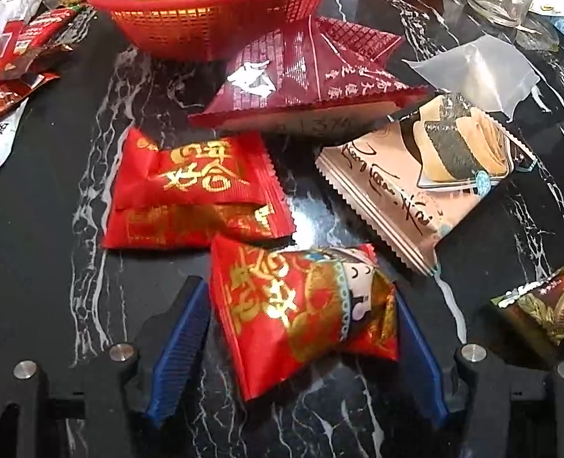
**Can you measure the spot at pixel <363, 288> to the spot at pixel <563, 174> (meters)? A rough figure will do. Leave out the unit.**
0.18

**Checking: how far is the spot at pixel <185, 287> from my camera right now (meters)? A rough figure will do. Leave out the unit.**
0.11

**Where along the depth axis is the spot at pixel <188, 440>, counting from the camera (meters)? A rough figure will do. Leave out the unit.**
0.10

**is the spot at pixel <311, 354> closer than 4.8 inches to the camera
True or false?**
true

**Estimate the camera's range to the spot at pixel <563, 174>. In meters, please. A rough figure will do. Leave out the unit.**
0.17

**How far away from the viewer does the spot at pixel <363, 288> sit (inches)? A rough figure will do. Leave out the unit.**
4

